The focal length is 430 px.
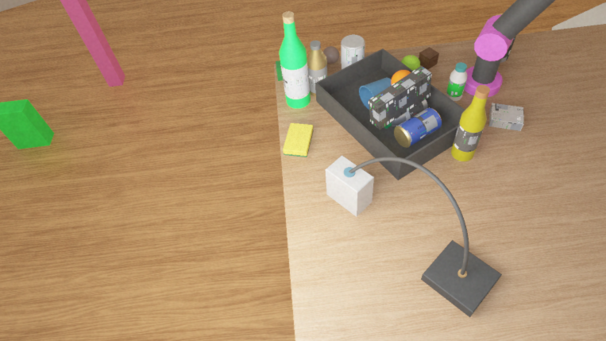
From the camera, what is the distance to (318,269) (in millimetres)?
1012

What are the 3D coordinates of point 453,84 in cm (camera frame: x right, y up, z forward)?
(44.1, 25.0, 126.0)

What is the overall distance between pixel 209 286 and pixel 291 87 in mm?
1061

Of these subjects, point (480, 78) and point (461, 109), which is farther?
point (480, 78)

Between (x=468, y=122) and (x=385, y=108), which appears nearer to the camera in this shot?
(x=468, y=122)

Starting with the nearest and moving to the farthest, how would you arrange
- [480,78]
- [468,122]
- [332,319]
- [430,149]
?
[332,319], [468,122], [430,149], [480,78]

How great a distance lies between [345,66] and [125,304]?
4.530 feet

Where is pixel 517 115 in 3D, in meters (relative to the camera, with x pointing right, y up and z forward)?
(0.602, 0.154, 1.211)

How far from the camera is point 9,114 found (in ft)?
7.573

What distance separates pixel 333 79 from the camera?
1.318m

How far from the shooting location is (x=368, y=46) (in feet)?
9.329

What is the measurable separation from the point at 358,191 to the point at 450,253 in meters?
0.248

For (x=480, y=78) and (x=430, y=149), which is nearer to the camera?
(x=430, y=149)

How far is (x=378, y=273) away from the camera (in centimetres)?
99.3

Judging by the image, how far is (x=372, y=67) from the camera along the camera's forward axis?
1392 millimetres

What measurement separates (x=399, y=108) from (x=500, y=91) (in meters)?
0.376

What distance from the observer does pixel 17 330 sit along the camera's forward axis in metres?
1.869

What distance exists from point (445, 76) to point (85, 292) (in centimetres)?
174.5

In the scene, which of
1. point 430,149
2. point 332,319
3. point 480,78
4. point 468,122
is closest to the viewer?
point 332,319

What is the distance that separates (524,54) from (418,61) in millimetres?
368

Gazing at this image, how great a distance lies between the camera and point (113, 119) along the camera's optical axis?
8.572 feet

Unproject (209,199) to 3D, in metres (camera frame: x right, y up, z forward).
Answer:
(-0.471, -0.144, 2.202)

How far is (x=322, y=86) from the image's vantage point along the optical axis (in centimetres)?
131.3
